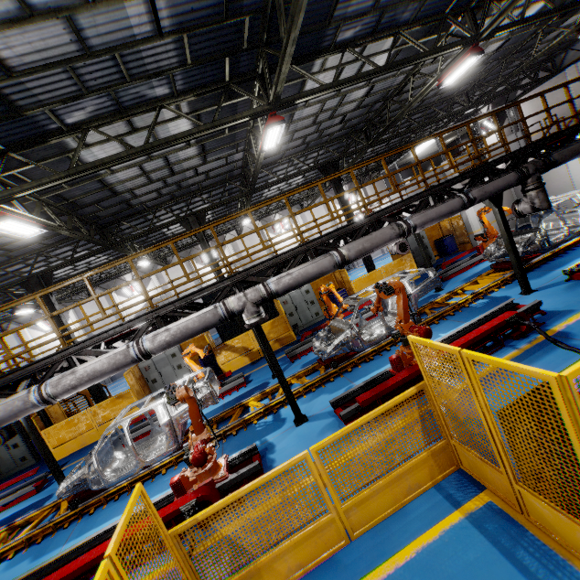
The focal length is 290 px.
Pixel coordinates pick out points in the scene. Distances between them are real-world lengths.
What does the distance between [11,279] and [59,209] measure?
9242mm

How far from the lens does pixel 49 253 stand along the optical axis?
49.3ft

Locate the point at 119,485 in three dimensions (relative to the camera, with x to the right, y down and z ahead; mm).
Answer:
(-4653, 5323, 7956)

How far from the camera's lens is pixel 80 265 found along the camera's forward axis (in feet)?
64.1

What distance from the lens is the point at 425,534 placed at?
3795 millimetres

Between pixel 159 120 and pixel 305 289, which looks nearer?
pixel 159 120

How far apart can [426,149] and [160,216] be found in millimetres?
18769

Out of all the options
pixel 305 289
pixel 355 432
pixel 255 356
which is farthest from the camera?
pixel 305 289

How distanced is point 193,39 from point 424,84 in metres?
13.1

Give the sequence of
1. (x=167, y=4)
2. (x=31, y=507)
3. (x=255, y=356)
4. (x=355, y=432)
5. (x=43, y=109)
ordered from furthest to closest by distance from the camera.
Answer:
(x=255, y=356)
(x=31, y=507)
(x=43, y=109)
(x=167, y=4)
(x=355, y=432)

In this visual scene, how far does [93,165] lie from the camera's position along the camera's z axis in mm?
7406

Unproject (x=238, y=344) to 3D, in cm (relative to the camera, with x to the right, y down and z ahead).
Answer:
(-259, 273, 1464)

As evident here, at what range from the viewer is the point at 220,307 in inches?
260

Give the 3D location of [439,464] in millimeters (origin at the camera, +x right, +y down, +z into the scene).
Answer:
(2265, 2643, 4430)

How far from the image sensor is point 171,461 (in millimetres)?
8271

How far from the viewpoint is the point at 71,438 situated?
43.1ft

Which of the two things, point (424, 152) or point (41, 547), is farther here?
point (424, 152)

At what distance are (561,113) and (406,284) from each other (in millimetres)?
22643

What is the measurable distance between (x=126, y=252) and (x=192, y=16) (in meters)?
13.2

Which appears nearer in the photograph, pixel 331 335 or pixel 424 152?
pixel 331 335

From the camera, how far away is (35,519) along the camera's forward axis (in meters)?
8.47

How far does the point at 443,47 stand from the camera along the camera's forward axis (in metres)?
9.47

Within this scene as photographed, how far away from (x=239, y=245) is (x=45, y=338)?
19.9 m
